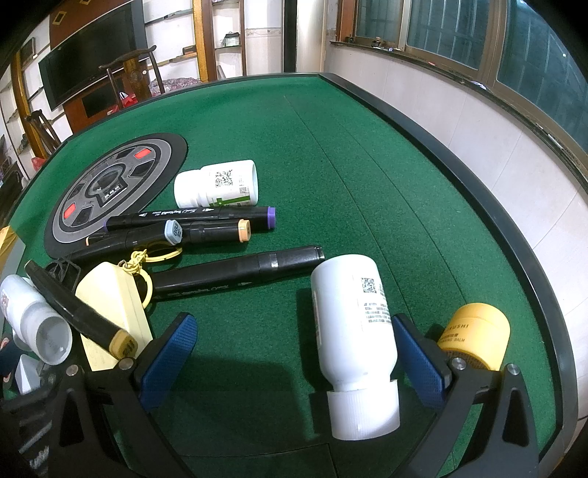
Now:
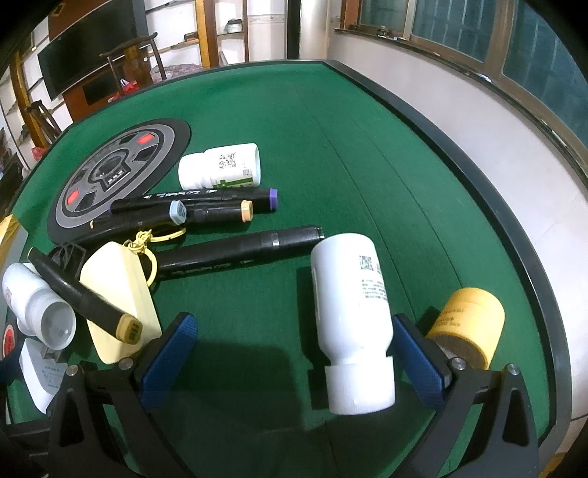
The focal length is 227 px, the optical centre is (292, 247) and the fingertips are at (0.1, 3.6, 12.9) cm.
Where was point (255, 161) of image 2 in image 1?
[252, 179]
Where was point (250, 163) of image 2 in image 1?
[247, 181]
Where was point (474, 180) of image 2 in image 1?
[471, 187]
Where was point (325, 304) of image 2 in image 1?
[326, 329]
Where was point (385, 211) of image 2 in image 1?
[383, 223]
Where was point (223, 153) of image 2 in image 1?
[219, 170]
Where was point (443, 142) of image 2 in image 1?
[438, 151]
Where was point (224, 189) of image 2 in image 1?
[221, 207]
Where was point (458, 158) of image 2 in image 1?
[453, 165]
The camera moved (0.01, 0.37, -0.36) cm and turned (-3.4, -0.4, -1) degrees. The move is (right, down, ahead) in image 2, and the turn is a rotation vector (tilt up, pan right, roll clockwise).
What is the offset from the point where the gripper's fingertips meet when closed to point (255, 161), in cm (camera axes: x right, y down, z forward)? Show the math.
Same point in image 1: (252, 179)
Lens distortion: small
Without the rotation = (252, 179) rotated by (3.4, 0.4, 1) degrees = (254, 163)
Shift in y = 163 − 161 = 2 px, too small to triangulate
Estimated depth ≈ 14.2 cm
Right of the camera ≈ -2.5 cm
Down from the camera ≈ -5.7 cm
From the fingertips = (right, down, depth) − fingertips = (-2.5, -5.7, 14.2) − (0.1, 3.6, 12.9) = (-2.6, -9.3, 1.3) cm
Is that point where the fingertips would close? no
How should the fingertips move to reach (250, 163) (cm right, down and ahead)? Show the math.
Same point in image 1: (247, 181)
Lens distortion: small
Without the rotation = (247, 181) rotated by (3.4, 0.4, 1) degrees = (249, 165)
Shift in y = 165 − 163 = 2 px, too small to triangulate
Estimated depth ≈ 14.1 cm
Right of the camera ≈ -2.8 cm
Down from the camera ≈ -5.6 cm
From the fingertips = (right, down, depth) − fingertips = (-2.8, -5.6, 14.1) − (0.1, 3.6, 12.9) = (-2.9, -9.2, 1.2) cm
Is that point where the fingertips would close? no
